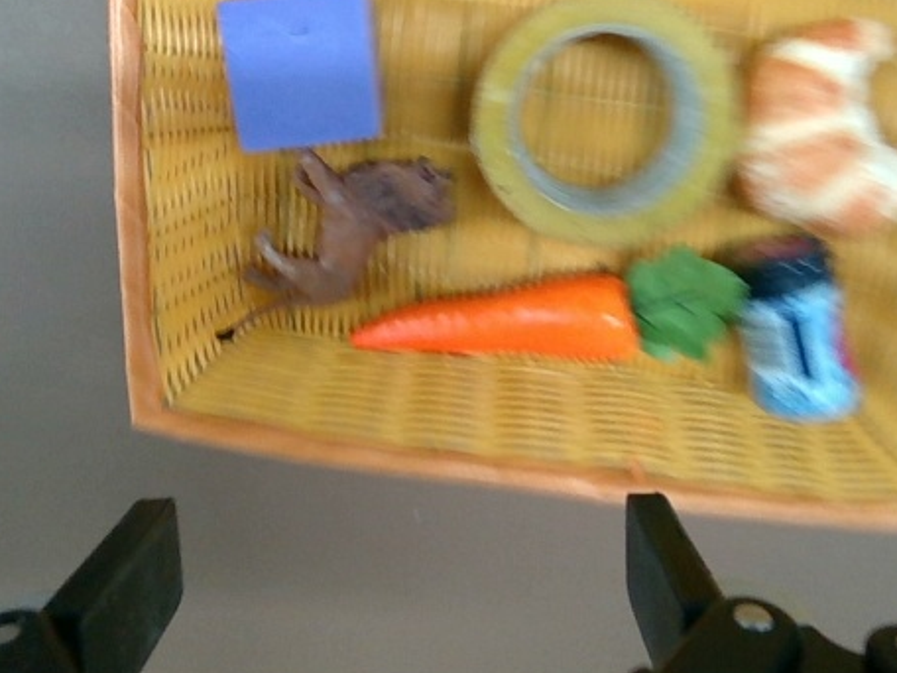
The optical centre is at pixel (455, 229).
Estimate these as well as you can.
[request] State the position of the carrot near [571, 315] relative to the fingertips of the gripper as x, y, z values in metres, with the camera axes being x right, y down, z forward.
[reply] (0.066, -0.019, 0.200)
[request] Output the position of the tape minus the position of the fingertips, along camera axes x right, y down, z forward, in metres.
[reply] (0.087, -0.068, 0.172)
